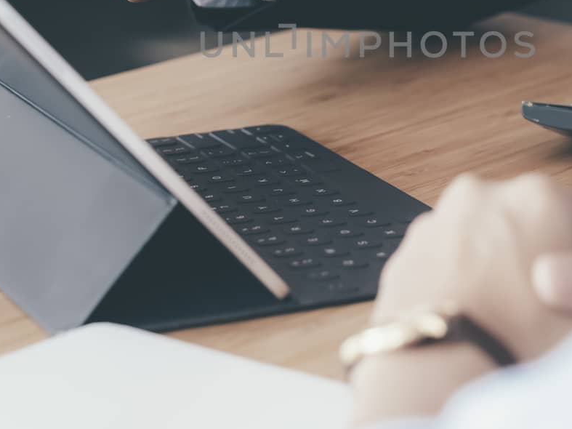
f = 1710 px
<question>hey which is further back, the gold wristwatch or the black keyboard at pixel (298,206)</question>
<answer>the black keyboard</answer>
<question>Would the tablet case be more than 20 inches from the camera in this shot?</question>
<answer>yes</answer>
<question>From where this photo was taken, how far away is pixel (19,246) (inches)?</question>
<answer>34 inches</answer>
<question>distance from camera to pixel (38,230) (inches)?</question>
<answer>34 inches</answer>
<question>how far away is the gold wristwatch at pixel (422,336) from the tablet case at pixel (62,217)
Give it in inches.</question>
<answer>9 inches</answer>
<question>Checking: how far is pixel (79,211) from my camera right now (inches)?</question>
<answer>33 inches</answer>
